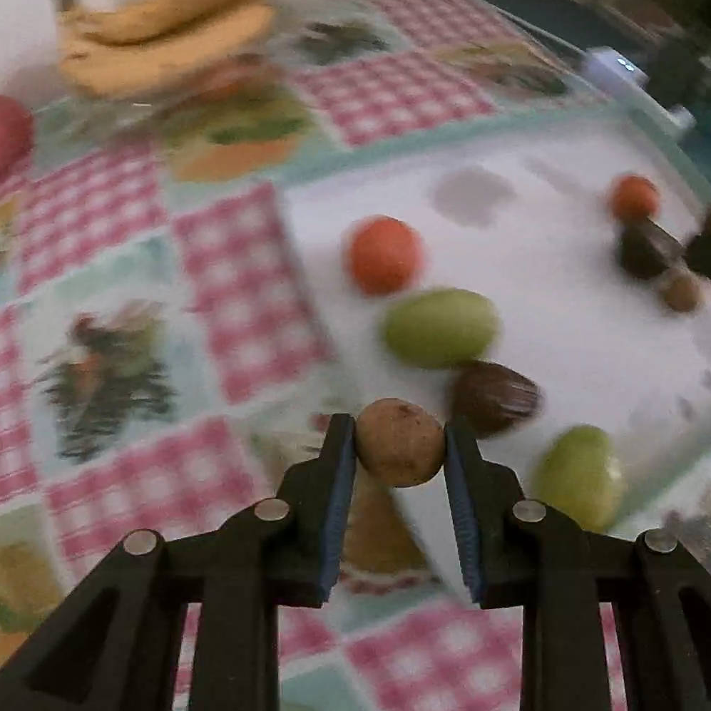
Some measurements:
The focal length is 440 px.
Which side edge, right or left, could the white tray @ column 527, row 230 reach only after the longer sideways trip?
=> left
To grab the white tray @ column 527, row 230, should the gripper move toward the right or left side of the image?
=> right
